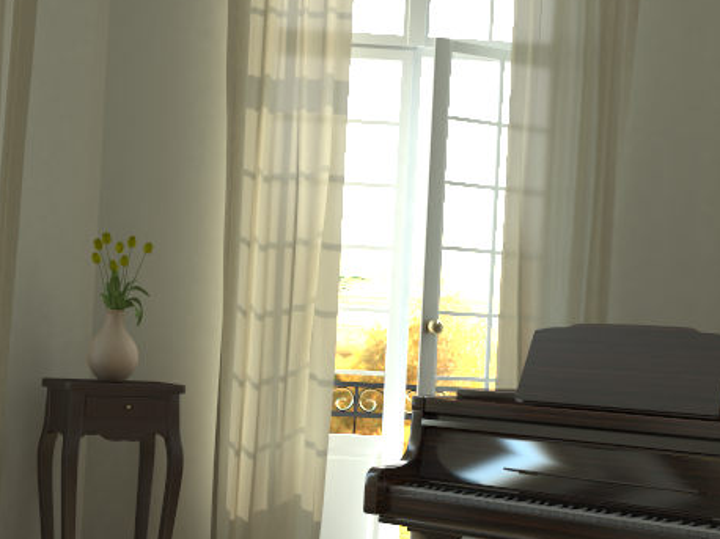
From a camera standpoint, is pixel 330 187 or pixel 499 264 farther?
pixel 499 264

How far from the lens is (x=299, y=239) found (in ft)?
19.6

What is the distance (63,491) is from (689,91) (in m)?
3.25

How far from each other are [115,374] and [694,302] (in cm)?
259

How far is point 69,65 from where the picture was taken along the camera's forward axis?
5891 millimetres

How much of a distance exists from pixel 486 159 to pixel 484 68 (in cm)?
41

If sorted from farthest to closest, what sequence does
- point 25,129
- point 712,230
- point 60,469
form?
point 712,230
point 60,469
point 25,129

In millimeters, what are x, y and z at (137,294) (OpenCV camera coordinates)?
(-971, 109, 6026)

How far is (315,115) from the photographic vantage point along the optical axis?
598 cm

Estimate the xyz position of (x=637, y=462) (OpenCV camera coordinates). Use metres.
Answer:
(0.86, 0.61, 4.43)

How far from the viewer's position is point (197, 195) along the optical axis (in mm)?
6079

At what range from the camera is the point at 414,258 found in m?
13.6

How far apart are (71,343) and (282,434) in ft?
3.24

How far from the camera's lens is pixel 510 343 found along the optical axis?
6.05 meters

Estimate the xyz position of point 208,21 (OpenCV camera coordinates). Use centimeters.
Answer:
(-67, -109, 612)

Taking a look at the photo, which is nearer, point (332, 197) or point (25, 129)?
point (25, 129)

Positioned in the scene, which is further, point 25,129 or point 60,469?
point 60,469

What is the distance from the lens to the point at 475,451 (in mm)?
4792

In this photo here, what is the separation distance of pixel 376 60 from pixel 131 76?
3.85 ft

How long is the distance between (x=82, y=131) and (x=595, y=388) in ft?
8.41

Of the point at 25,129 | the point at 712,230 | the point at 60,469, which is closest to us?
the point at 25,129

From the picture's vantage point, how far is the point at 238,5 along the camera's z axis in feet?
19.6

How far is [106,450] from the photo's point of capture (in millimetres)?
5981
